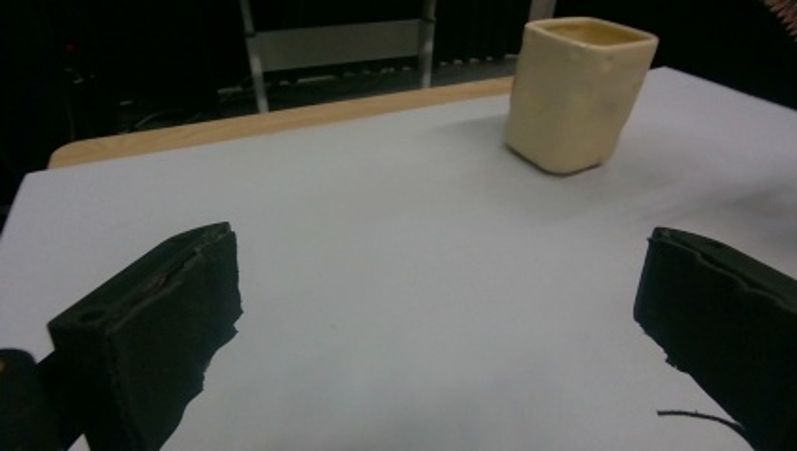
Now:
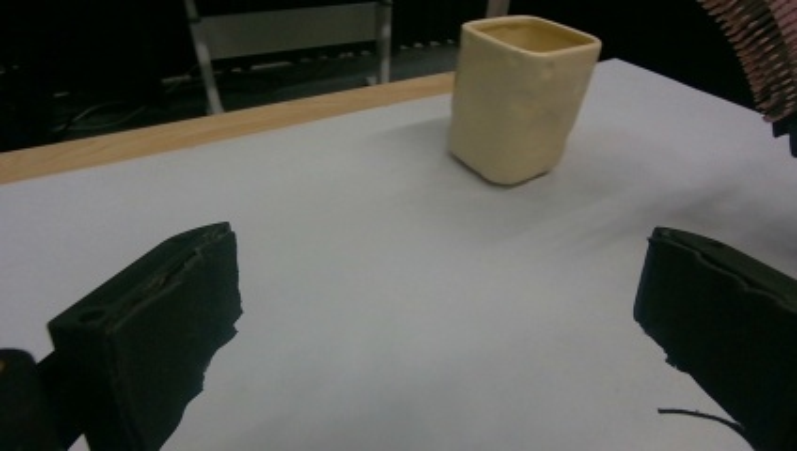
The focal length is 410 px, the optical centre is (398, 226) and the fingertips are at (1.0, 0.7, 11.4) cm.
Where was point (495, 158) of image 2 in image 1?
[551, 148]
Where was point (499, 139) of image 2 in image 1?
[557, 129]
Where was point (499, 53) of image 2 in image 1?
[561, 48]
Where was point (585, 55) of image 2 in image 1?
[643, 50]
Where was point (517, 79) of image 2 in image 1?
[578, 72]
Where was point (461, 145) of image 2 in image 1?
[518, 136]
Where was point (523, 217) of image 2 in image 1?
[578, 202]
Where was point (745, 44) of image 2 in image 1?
out of view
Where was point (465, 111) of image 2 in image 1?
[524, 104]
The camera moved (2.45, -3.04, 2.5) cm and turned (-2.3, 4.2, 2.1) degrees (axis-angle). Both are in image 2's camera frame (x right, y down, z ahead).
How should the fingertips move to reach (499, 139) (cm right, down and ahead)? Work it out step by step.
In image 1: (557, 129)
Lens distortion: small
With the camera's turn undone = (557, 129) rotated by (2.3, -4.2, -2.1) degrees = (521, 109)
Disparity in y = 109 - 139 = -30 px
Pixels from centre = 109 - 226 = -117 px
Depth = (focal length · move down - pixels from centre · move ahead) / disparity = (410 · (-3.04) - (-117) · 2.5) / (-30) = (-1246.4 - (-292.5)) / (-30) = -953.9 / (-30) = 31.8 cm
Right of the camera = (x - centre x) · depth / focal length = (499 - 398) · 31.8 / 410 = 7.8 cm
Down from the camera = (y - centre y) · depth / focal length = (139 - 226) · 31.8 / 410 = -6.7 cm
Offset = (right, down, depth) - fingertips = (7.8, -6.7, 31.8) - (1.0, 0.7, 11.4) = (6.8, -7.4, 20.4) cm
Between the fingers? no
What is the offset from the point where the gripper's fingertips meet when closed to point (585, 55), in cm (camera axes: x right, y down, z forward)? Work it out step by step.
In image 1: (643, 50)
Lens distortion: small
With the camera's turn undone = (643, 50) rotated by (2.3, -4.2, -2.1) degrees = (601, 29)
Disparity in y = 29 - 55 = -26 px
Pixels from centre = 29 - 226 = -197 px
Depth = (focal length · move down - pixels from centre · move ahead) / disparity = (410 · (-3.04) - (-197) · 2.5) / (-26) = (-1246.4 - (-492.5)) / (-26) = -753.9 / (-26) = 29.0 cm
Right of the camera ≈ 13.4 cm
Down from the camera ≈ -12.2 cm
Offset = (right, down, depth) - fingertips = (13.4, -12.2, 29.0) - (1.0, 0.7, 11.4) = (12.4, -12.9, 17.6) cm
Between the fingers? no
